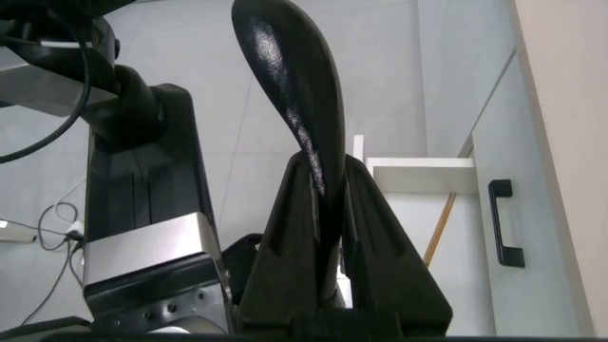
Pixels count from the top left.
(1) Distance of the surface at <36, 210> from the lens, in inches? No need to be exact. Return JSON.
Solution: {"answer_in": 58}
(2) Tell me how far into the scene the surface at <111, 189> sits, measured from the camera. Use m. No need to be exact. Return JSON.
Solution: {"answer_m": 0.36}
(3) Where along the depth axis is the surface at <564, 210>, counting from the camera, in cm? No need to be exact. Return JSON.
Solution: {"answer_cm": 25}
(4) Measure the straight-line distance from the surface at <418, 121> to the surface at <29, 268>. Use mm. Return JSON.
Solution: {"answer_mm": 1764}
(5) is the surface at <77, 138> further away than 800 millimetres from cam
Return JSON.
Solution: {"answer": true}
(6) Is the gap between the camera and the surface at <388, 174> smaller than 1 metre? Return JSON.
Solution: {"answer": true}
